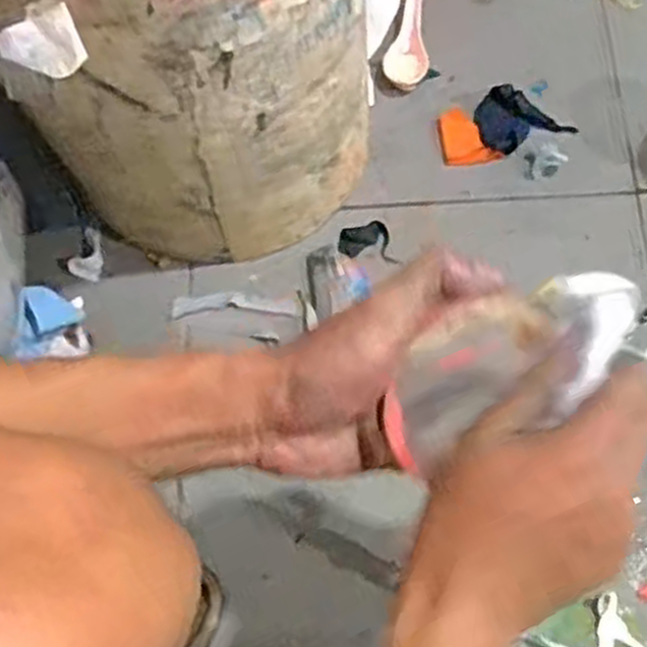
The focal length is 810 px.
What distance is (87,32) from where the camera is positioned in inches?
18.53

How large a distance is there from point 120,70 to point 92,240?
0.826ft

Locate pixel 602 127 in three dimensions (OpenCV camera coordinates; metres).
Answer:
(0.262, -0.183, 0.736)

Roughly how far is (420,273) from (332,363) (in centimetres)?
5.3

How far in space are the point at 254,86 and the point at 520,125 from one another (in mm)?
298

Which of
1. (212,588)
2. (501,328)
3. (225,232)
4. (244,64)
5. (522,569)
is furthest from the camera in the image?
(225,232)

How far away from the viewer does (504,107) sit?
0.74 metres

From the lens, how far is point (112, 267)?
74.1 cm

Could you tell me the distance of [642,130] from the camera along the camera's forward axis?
0.73 meters

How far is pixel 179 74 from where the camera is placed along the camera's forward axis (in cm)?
51.3

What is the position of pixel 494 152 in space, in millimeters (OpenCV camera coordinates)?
(160, -158, 742)

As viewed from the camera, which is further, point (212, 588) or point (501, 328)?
point (212, 588)

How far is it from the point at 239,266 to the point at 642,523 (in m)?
0.41

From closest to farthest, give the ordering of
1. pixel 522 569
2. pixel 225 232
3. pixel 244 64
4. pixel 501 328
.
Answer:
pixel 522 569
pixel 501 328
pixel 244 64
pixel 225 232

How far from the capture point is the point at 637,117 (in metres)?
0.74

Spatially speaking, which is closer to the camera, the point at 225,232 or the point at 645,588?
the point at 645,588

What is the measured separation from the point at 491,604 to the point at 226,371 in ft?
0.47

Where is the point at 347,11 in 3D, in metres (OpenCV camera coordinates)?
(0.019, -0.212, 0.569)

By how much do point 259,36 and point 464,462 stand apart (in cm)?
30.6

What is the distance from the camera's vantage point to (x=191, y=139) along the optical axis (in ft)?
1.89

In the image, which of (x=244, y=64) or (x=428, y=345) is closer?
(x=428, y=345)

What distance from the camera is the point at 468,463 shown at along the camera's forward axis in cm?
32.9

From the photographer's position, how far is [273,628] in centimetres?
60.1
